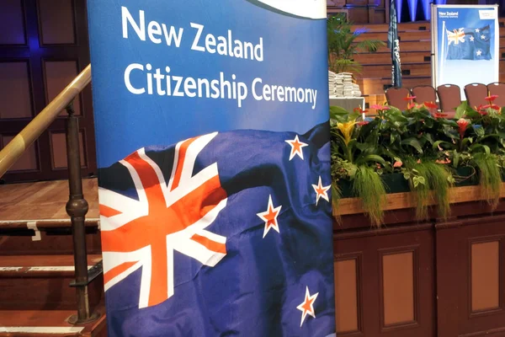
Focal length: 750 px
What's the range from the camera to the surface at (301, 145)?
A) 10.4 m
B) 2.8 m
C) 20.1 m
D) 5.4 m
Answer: B
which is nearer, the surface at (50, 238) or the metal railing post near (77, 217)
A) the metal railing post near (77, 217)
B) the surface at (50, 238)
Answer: A
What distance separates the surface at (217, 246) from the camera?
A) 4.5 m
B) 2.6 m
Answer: B
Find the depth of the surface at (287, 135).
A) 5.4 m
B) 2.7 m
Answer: B
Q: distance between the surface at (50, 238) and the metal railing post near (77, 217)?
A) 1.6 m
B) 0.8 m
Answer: B
